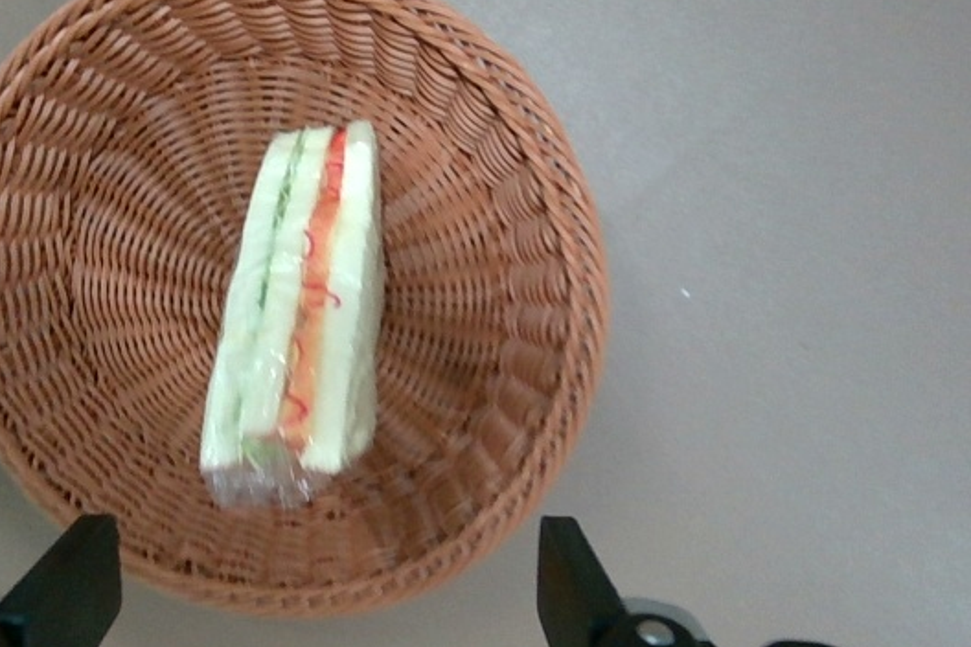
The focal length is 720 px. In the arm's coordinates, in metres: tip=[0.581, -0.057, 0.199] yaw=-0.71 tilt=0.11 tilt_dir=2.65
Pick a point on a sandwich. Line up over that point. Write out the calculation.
Sandwich: pixel (298, 315)
Spot straight below the gripper: (400, 337)
Gap right in the picture ≈ -0.028 m
Gap up in the picture ≈ 0.028 m
Picture right, in the arm's axes = (cos(yaw), sin(yaw)) = (cos(-0.71), sin(-0.71)) = (0.758, -0.652)
Picture up, in the arm's axes = (-sin(yaw), cos(yaw)) = (0.652, 0.758)
Move = gap right · picture right + gap up · picture up = -0.028 · (0.758, -0.652) + 0.028 · (0.652, 0.758) = (-0.003, 0.039) m
New position = tip + move = (0.581, -0.057) + (-0.003, 0.039) = (0.578, -0.018) m
Length of the move = √((-0.003)² + 0.039²) = 0.039 m
Lined up before the move (within 0.02 m)? 0.039 ≥ 0.02, so no
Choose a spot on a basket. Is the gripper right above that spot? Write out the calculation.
Basket: pixel (125, 124)
Spot straight below the gripper: (400, 337)
Gap right in the picture ≈ -0.131 m
Gap up in the picture ≈ 0.100 m
Picture right, in the arm's axes = (cos(yaw), sin(yaw)) = (cos(-0.71), sin(-0.71)) = (0.758, -0.652)
Picture up, in the arm's axes = (-sin(yaw), cos(yaw)) = (0.652, 0.758)
Move = gap right · picture right + gap up · picture up = -0.131 · (0.758, -0.652) + 0.100 · (0.652, 0.758) = (-0.034, 0.161) m
New position = tip + move = (0.581, -0.057) + (-0.034, 0.161) = (0.547, 0.104) m
Length of the move = √((-0.034)² + 0.161²) = 0.165 m
Lined up (within 0.02 m)? 0.165 ≥ 0.02, so no
